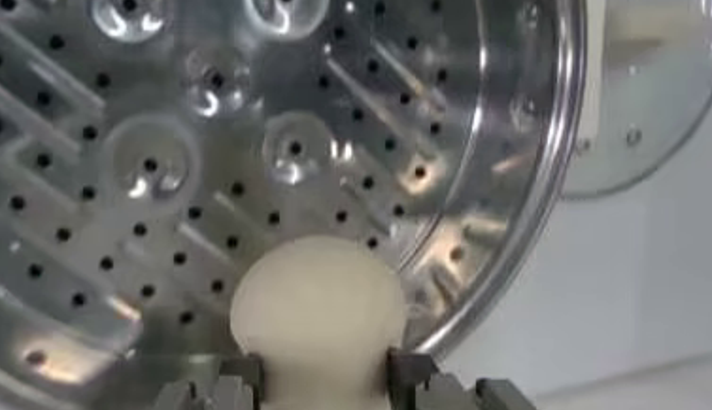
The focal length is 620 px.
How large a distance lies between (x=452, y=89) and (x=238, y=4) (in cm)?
11.9

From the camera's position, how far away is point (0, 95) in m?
0.26

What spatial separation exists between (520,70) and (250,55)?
130 millimetres

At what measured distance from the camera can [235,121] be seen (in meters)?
0.29

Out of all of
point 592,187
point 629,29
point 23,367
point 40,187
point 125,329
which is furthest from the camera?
point 592,187

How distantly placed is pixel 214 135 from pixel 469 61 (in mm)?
139

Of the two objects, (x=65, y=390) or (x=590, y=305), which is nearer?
(x=65, y=390)

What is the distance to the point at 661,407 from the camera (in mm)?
584

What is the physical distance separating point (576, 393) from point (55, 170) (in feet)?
1.69

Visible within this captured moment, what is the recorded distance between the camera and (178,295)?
12.03 inches

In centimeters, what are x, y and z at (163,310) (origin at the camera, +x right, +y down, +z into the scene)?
(-9.7, 5.3, 30.5)

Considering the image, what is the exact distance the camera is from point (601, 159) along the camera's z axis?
0.56m

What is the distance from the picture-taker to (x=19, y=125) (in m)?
0.26

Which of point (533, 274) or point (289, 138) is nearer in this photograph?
point (289, 138)

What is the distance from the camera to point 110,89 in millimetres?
273

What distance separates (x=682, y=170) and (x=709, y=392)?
20.9 cm

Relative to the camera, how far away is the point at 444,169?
339 millimetres

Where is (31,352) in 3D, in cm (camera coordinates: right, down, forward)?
(-14.2, 6.4, 25.8)

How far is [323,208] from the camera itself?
32.0 centimetres

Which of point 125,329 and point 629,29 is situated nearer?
point 125,329

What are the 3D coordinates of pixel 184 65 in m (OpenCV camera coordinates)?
(-0.079, -0.064, 0.281)

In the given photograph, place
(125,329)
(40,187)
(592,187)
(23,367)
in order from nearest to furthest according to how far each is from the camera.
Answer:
(23,367) < (40,187) < (125,329) < (592,187)

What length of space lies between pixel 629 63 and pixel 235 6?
0.38 metres
